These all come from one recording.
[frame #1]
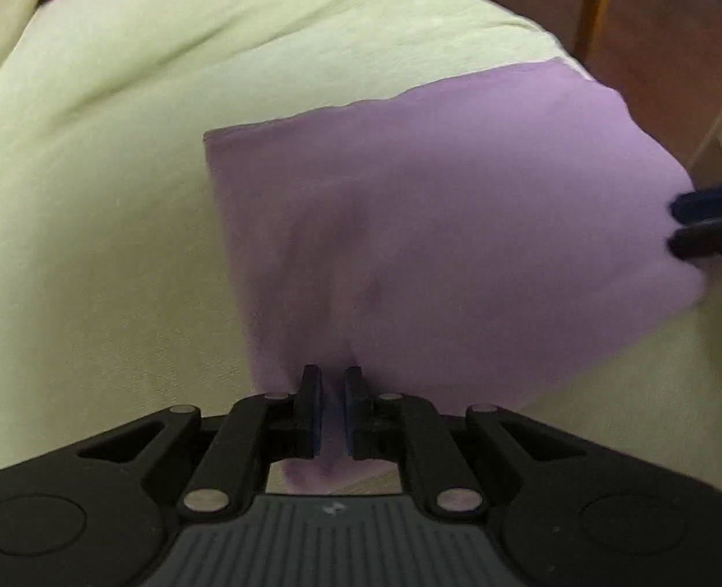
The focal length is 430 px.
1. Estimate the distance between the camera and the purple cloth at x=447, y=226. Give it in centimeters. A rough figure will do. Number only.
18
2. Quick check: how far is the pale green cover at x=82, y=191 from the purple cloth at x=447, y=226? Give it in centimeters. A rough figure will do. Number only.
25
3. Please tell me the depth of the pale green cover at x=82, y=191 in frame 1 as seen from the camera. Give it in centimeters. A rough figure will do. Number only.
25
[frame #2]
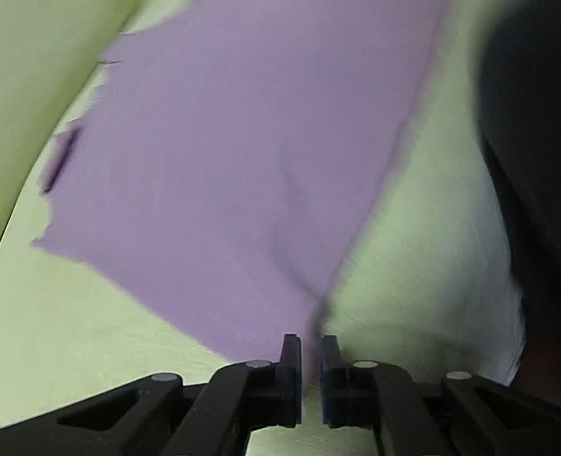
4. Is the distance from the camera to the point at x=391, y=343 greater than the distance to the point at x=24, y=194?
no
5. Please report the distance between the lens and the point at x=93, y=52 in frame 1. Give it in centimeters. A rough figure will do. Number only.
33
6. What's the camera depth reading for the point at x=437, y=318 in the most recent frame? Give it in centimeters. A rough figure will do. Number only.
18
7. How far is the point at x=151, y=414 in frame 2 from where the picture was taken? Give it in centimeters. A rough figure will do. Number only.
8
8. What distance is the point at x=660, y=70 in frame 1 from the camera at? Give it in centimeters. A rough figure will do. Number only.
82
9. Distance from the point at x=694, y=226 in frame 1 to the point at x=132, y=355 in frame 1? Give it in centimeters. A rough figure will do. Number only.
30
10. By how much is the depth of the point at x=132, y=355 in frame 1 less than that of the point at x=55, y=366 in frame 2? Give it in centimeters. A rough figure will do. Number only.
14
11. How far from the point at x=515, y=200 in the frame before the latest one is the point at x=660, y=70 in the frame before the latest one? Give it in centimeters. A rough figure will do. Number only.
111
